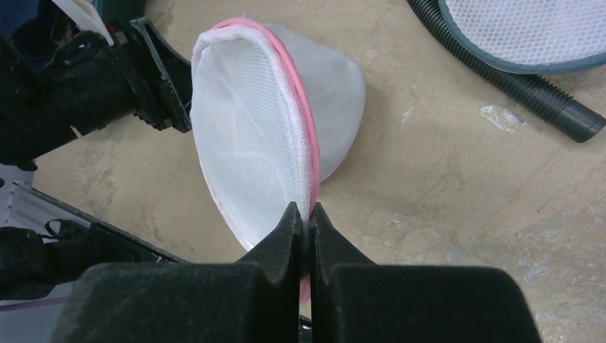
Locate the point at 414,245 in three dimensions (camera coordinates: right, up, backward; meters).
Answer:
(0.101, -0.066, -0.296)

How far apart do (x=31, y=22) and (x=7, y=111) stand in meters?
0.28

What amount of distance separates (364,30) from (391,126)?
0.353 feet

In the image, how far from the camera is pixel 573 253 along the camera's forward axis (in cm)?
24.4

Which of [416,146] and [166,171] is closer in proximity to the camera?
[416,146]

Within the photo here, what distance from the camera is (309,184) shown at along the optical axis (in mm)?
118

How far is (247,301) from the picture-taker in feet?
0.11

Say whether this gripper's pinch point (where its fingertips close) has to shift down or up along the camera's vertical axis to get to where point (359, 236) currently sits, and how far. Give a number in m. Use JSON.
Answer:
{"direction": "down", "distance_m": 0.046}

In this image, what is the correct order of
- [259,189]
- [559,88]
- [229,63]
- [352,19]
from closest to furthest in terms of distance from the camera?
[229,63], [259,189], [559,88], [352,19]

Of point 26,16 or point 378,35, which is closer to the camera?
point 378,35

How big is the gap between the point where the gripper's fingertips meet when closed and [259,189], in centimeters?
6.3

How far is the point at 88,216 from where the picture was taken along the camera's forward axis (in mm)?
522

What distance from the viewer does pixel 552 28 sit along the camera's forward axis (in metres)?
0.22

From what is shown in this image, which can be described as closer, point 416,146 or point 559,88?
point 559,88

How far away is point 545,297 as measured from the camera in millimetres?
251

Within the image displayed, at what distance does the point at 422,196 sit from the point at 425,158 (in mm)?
35

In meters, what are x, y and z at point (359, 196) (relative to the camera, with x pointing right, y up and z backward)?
(0.052, -0.020, -0.321)

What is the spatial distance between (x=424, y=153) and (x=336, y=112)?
0.313 feet

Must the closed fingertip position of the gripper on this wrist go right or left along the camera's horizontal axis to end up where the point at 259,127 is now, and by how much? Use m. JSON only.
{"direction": "left", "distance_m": 0.027}

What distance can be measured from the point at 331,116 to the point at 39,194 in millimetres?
626

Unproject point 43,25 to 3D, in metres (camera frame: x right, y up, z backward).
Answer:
(-0.357, 0.203, -0.412)

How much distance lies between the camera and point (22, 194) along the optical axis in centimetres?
60.7

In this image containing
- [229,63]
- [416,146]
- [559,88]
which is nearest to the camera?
[229,63]

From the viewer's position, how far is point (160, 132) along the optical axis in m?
0.45

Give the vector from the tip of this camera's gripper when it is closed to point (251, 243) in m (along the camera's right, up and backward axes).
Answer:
(-0.038, -0.032, -0.069)

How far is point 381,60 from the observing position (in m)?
0.32

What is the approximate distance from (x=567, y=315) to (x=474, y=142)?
0.16 meters
